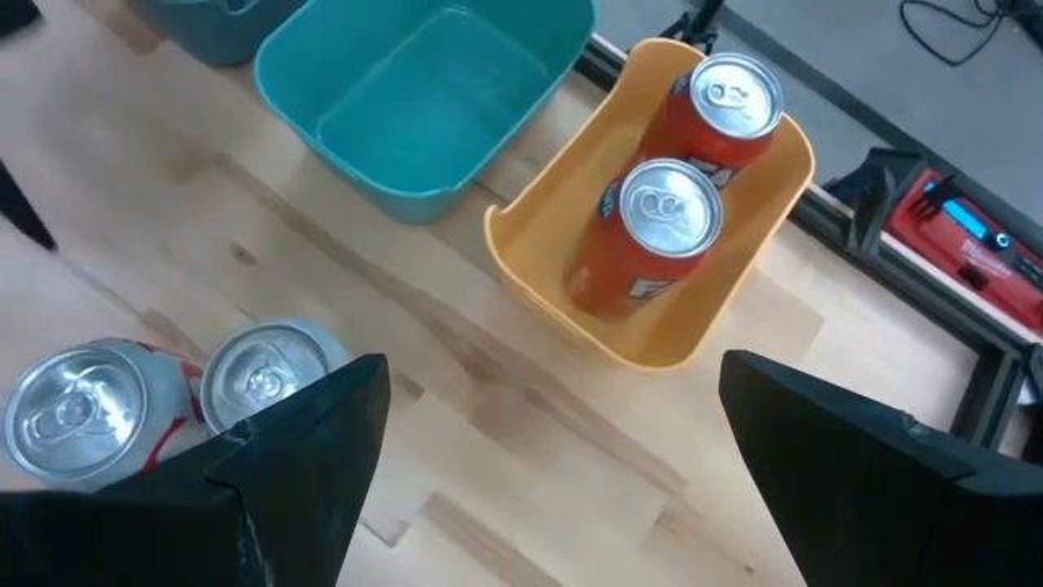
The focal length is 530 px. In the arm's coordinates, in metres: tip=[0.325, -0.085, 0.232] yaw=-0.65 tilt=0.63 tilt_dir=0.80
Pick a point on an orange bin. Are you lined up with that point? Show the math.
Orange bin: pixel (538, 245)
Where the gripper would land if it went straight down: (501, 418)
Error right in the image ≈ 0.024 m
Error up in the image ≈ 0.122 m
Image right, in the arm's axes = (cos(yaw), sin(yaw)) = (cos(-0.65), sin(-0.65)) = (0.796, -0.605)
Image up, in the arm's axes = (-sin(yaw), cos(yaw)) = (0.605, 0.796)
Move = error right × image right + error up × image up = 0.024 × (0.796, -0.605) + 0.122 × (0.605, 0.796) = (0.093, 0.083) m
Target = tip + move = (0.325, -0.085) + (0.093, 0.083) = (0.418, -0.002) m
Distance to move = √(0.093² + 0.083²) = 0.125 m
Lined up (within 0.02 m)? 0.125 ≥ 0.02, so no
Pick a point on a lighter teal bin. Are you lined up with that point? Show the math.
Lighter teal bin: pixel (434, 98)
Where the gripper would land if it went straight down: (501, 418)
Error right in the image ≈ -0.056 m
Error up in the image ≈ 0.237 m
Image right, in the arm's axes = (cos(yaw), sin(yaw)) = (cos(-0.65), sin(-0.65)) = (0.796, -0.605)
Image up, in the arm's axes = (-sin(yaw), cos(yaw)) = (0.605, 0.796)
Move = error right × image right + error up × image up = -0.056 × (0.796, -0.605) + 0.237 × (0.605, 0.796) = (0.099, 0.223) m
Target = tip + move = (0.325, -0.085) + (0.099, 0.223) = (0.424, 0.138) m
Distance to move = √(0.099² + 0.223²) = 0.244 m
Lined up (within 0.02 m)? 0.244 ≥ 0.02, so no
